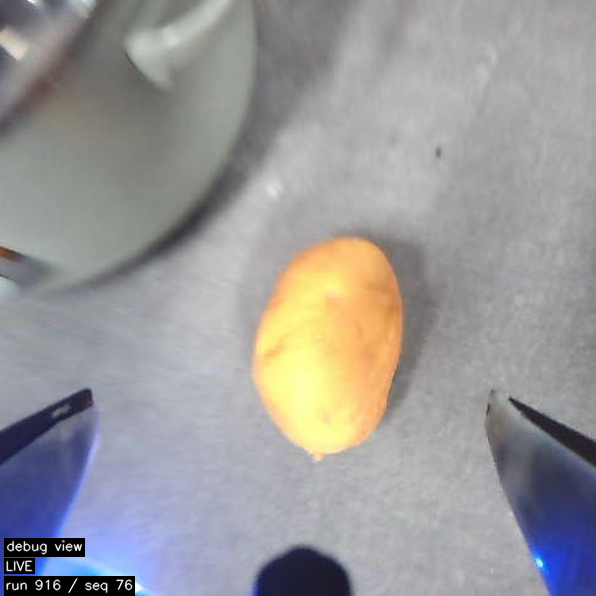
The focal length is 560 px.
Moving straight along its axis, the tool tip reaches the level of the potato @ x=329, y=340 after nine centimetres.
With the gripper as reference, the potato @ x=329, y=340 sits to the right.
